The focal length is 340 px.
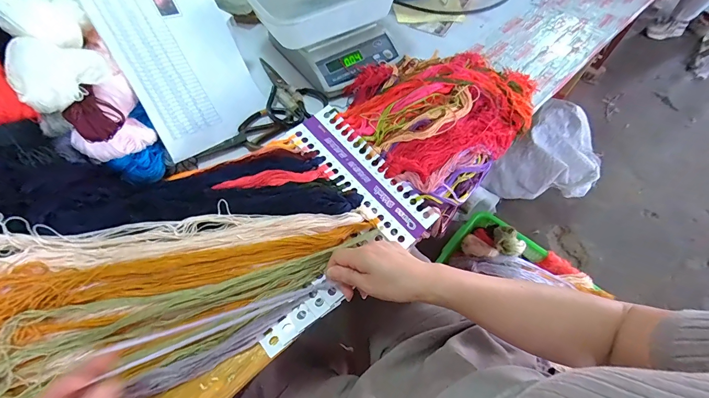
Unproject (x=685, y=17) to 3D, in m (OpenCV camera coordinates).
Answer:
(1.820, -1.000, 1.868)

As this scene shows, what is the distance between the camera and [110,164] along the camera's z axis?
49.2 cm

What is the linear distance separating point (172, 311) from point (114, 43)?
14.83 inches

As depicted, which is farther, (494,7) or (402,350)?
(494,7)

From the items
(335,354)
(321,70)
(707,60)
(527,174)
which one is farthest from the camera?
(707,60)

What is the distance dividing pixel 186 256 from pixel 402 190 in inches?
11.81

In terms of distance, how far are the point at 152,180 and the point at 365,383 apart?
16.98 inches

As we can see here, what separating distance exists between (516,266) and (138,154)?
89.4 centimetres

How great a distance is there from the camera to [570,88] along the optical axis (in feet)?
5.16

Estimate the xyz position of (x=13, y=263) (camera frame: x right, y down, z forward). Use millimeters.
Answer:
(-381, 72, 379)

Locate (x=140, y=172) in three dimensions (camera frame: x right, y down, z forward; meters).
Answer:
(-0.318, -0.039, 0.506)

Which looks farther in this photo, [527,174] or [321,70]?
[527,174]

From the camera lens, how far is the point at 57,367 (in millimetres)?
383

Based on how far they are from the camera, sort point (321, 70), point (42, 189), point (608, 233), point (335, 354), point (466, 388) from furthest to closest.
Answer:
point (608, 233) → point (335, 354) → point (321, 70) → point (42, 189) → point (466, 388)

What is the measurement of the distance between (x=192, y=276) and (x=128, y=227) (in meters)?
0.11

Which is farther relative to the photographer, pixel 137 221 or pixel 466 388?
pixel 137 221

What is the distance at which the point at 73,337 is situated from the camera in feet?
1.27

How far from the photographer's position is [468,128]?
0.56 m

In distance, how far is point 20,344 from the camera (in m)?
0.38

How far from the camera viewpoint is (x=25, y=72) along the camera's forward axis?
0.38 meters

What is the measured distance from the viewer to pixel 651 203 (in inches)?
51.26

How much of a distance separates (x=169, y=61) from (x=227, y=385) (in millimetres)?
476

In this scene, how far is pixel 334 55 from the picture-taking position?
2.108ft
